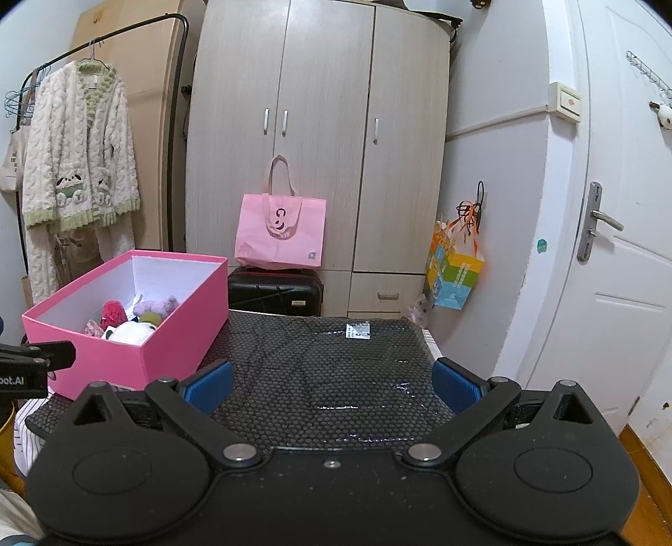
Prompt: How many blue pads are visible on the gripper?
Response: Two pads

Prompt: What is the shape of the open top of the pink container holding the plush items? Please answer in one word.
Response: Rectangular

Prompt: Compare the wardrobe at (x=319, y=126) with the bare mat at (x=336, y=370): which one is closer to the camera?
Response: The bare mat

Prompt: Given the small label at (x=358, y=329) and the box at (x=168, y=340), return the one farther from the camera.
Response: The small label

Prompt: Depth ordering question: the black case at (x=274, y=292) in front of the spot at (x=129, y=344) relative to the camera? True or false?
Response: False

Prompt: I'd like the distance from the camera to the pink bag at (x=280, y=235).
Response: 1102 millimetres

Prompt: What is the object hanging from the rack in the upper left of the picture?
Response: It is a fluffy cream-coloured garment with green trim.

